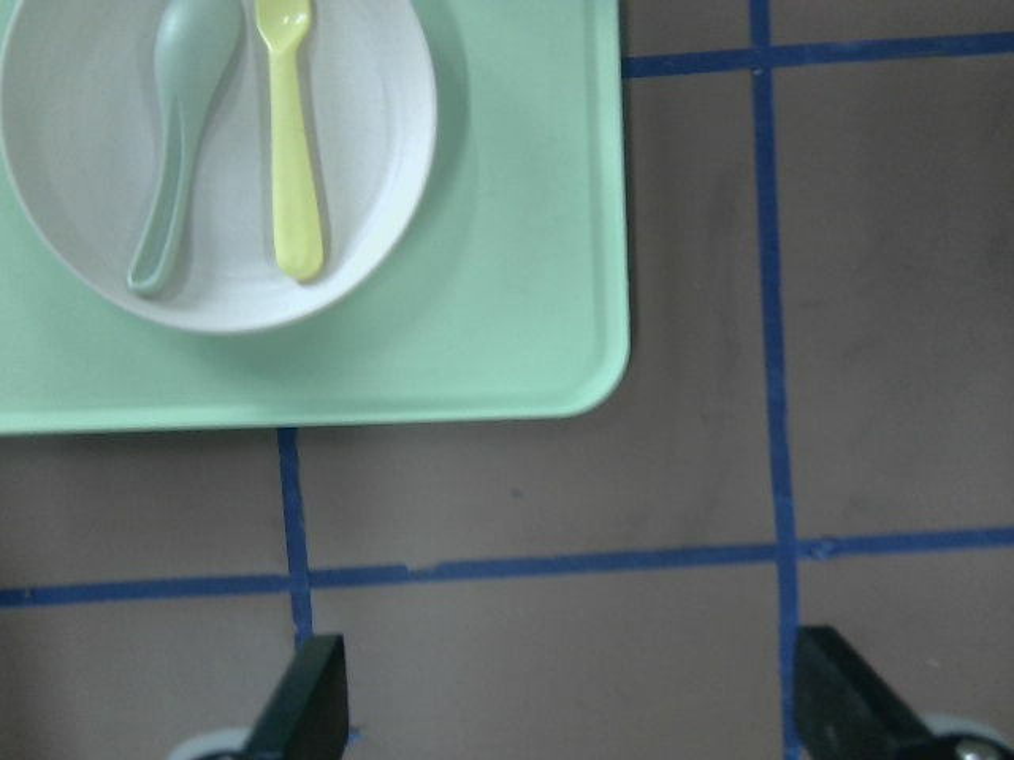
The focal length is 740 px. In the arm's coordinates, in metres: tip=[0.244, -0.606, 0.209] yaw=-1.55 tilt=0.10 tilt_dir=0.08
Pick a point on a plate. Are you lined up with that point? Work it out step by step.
Plate: pixel (80, 106)
Spot straight below the gripper: (541, 497)
Offset right in the picture ~ -0.217 m
Offset up in the picture ~ 0.194 m
Picture right, in the arm's axes = (cos(yaw), sin(yaw)) = (cos(-1.55), sin(-1.55)) = (0.021, -1.000)
Picture up, in the arm's axes = (-sin(yaw), cos(yaw)) = (1.000, 0.021)
Move = offset right * picture right + offset up * picture up = -0.217 * (0.021, -1.000) + 0.194 * (1.000, 0.021) = (0.189, 0.221) m
Target = tip + move = (0.244, -0.606) + (0.189, 0.221) = (0.433, -0.385) m
Distance to move = sqrt(0.189**2 + 0.221**2) = 0.291 m
Lined up (within 0.02 m)? 0.291 >= 0.02, so no
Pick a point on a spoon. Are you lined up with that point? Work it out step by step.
Spoon: pixel (198, 30)
Spot straight below the gripper: (541, 497)
Offset right in the picture ~ -0.154 m
Offset up in the picture ~ 0.223 m
Picture right, in the arm's axes = (cos(yaw), sin(yaw)) = (cos(-1.55), sin(-1.55)) = (0.021, -1.000)
Picture up, in the arm's axes = (-sin(yaw), cos(yaw)) = (1.000, 0.021)
Move = offset right * picture right + offset up * picture up = -0.154 * (0.021, -1.000) + 0.223 * (1.000, 0.021) = (0.220, 0.159) m
Target = tip + move = (0.244, -0.606) + (0.220, 0.159) = (0.464, -0.447) m
Distance to move = sqrt(0.220**2 + 0.159**2) = 0.271 m
Lined up (within 0.02 m)? 0.271 >= 0.02, so no
